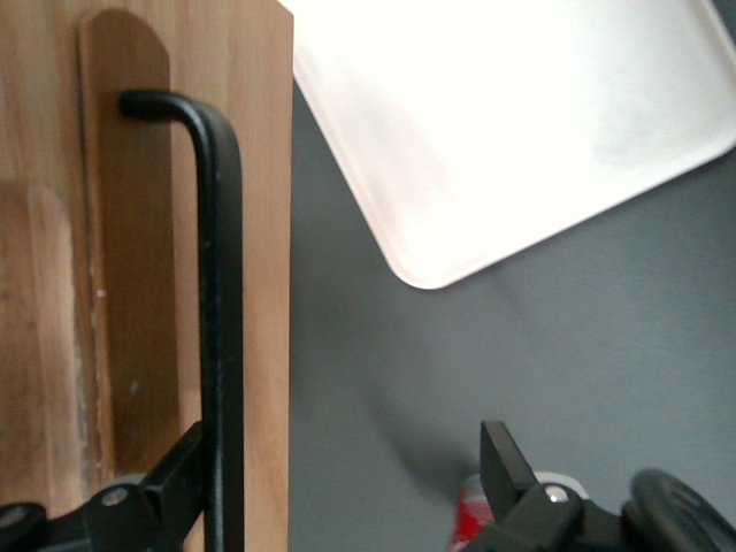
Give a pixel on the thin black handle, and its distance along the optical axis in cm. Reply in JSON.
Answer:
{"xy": [220, 299], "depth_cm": 11.9}

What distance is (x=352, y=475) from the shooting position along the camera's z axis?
0.433 m

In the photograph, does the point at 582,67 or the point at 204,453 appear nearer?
the point at 204,453

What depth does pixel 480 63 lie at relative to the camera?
1.126 ft

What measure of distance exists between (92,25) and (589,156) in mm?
318

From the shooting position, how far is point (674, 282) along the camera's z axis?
32.5 centimetres

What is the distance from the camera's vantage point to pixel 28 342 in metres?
0.118

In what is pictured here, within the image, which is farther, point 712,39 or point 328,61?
point 328,61

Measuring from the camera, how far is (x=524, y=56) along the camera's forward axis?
1.093 feet

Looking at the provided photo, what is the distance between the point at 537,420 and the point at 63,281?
1.167 feet

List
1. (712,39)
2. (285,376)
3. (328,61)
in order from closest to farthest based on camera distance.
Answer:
(285,376), (712,39), (328,61)

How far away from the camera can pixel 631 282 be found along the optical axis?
0.334 m

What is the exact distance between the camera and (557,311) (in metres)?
0.353

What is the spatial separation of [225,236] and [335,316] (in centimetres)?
29.8

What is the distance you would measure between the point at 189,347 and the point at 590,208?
299mm

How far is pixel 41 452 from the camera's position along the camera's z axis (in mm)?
122

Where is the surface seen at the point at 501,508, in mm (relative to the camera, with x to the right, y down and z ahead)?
(32, 58, 110)

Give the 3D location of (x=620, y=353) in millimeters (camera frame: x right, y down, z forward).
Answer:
(193, 60, 343)
